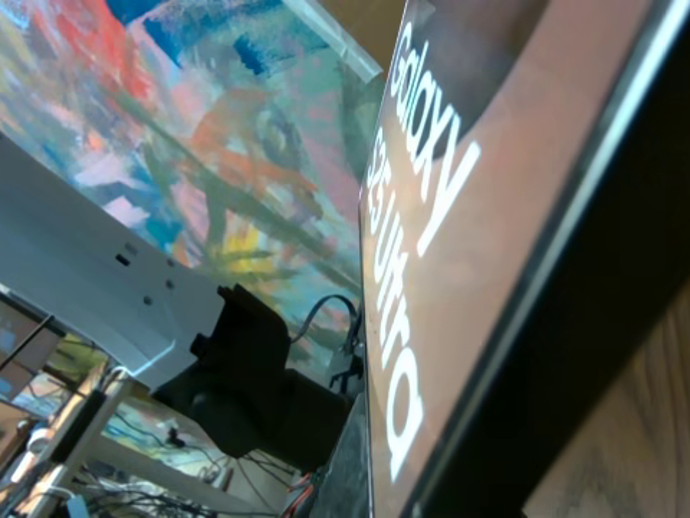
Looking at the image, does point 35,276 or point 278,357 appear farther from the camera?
point 278,357

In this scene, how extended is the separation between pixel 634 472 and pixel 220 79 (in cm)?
84.8

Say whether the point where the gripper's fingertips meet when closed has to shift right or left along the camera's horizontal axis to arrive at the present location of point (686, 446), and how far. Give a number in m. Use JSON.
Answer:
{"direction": "right", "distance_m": 0.147}

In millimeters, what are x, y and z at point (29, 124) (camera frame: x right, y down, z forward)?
(-698, -300, 1093)

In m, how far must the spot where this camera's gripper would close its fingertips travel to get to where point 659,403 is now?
0.197

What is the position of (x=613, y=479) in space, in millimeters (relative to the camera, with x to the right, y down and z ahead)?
(131, 108, 216)

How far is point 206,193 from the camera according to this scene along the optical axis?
3.580ft

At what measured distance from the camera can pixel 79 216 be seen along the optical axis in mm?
268

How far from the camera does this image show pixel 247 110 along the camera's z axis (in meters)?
0.884

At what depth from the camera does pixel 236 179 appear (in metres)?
1.026

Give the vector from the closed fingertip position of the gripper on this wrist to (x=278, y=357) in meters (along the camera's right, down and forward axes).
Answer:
(-0.053, 0.033, 0.232)

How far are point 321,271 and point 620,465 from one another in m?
0.972

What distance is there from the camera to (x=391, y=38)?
2.287 ft

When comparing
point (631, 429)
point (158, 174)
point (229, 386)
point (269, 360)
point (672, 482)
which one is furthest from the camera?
point (158, 174)

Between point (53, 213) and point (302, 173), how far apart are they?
71.8cm

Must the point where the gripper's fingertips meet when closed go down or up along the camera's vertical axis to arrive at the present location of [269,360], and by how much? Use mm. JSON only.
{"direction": "down", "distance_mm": 34}

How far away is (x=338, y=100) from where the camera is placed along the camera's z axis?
0.809 m

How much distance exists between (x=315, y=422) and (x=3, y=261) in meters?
0.211

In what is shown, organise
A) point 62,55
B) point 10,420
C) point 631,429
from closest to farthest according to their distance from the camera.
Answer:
point 631,429 < point 62,55 < point 10,420

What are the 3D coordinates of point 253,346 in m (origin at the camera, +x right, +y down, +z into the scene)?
(-0.059, 0.058, 0.316)

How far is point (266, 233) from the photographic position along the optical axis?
113.1 cm

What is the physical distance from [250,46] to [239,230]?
47.5 centimetres

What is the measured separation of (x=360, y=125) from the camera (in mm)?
832

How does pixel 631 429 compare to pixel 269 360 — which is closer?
pixel 631 429

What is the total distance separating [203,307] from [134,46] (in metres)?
0.747

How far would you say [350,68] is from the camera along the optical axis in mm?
759
